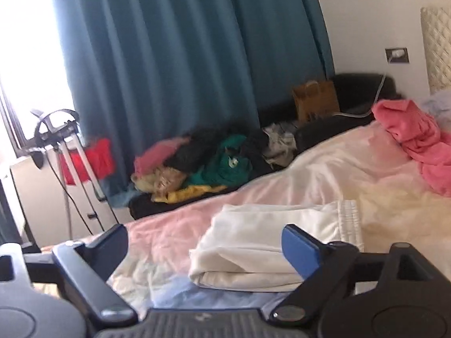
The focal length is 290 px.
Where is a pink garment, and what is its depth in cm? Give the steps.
Position in the image: (160, 150)
Opposite edges: (134, 171), (181, 137)
Size in the image = sqrt((181 - 134)^2 + (171 - 137)^2) = 58 px
Actual size ≈ 34.9 cm
Distance = focal length * actual size / size in the image = 290 * 34.9 / 58 = 174.5 cm
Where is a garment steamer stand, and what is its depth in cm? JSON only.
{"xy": [55, 137], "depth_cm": 126.2}
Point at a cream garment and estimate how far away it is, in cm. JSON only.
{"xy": [238, 255], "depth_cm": 54.2}
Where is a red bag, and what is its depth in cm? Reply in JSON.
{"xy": [99, 157], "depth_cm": 144.6}
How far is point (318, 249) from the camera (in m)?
0.10
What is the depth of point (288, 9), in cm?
171.2
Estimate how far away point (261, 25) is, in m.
1.73
